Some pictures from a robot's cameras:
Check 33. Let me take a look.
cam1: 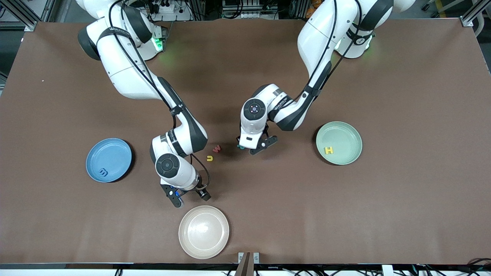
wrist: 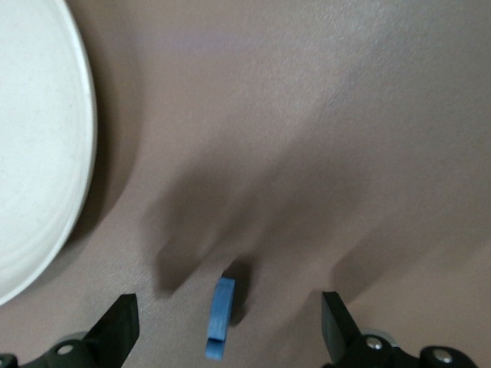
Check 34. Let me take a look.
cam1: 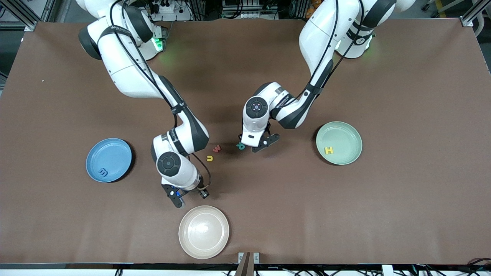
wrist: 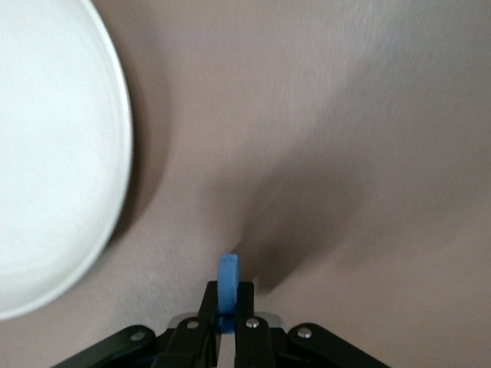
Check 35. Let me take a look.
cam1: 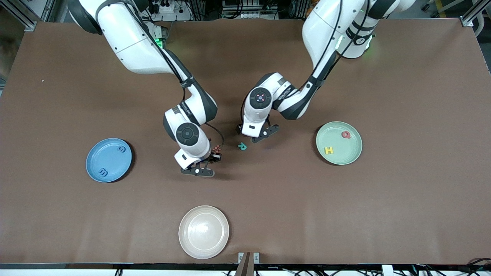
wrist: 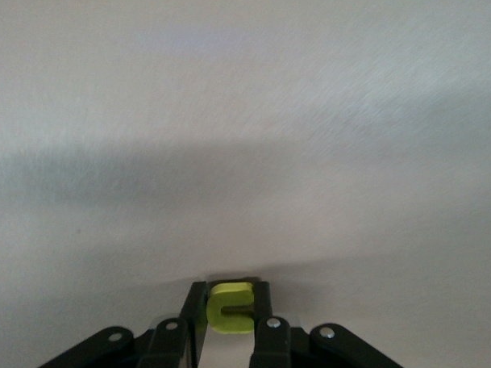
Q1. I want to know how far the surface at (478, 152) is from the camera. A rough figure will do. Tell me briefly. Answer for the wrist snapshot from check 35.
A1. Close to 15 cm.

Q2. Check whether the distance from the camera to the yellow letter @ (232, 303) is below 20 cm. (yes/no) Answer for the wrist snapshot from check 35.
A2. yes

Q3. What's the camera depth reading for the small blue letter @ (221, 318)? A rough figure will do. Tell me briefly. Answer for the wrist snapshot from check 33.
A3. Estimated at 14 cm.

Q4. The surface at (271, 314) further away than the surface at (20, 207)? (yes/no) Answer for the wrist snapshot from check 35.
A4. no

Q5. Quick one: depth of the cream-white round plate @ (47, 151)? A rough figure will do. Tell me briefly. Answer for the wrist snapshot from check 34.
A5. 17 cm.

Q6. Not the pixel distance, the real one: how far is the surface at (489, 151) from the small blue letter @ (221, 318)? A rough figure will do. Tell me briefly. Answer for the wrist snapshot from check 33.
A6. About 14 cm apart.

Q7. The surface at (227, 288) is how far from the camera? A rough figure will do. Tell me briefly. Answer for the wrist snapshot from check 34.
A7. Around 14 cm.

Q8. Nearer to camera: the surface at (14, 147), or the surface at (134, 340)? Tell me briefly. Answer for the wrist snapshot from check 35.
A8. Should be the surface at (134, 340).

